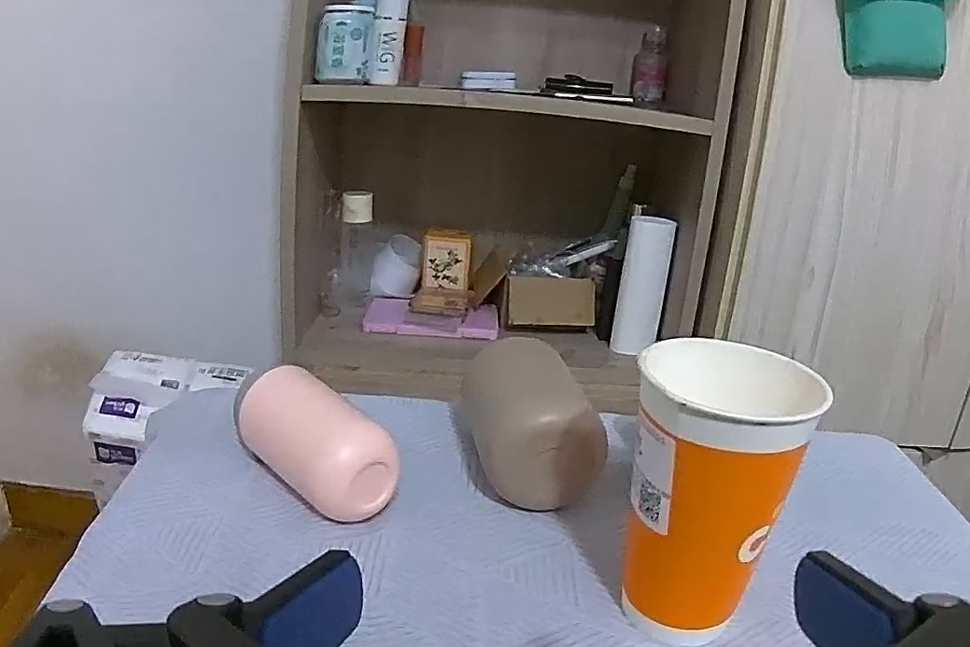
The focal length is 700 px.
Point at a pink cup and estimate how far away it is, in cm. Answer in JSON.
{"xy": [319, 440], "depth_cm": 35.8}
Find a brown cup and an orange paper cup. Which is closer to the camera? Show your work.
Brown cup: at (534, 426), depth ≈ 38.7 cm
Orange paper cup: at (702, 491), depth ≈ 28.3 cm
Comparison: 28.3 < 38.7
Closer to the camera: orange paper cup
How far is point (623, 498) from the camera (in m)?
0.444
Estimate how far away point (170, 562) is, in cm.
31.7
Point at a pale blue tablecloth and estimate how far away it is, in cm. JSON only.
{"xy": [450, 566], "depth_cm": 36.2}
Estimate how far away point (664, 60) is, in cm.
90.9
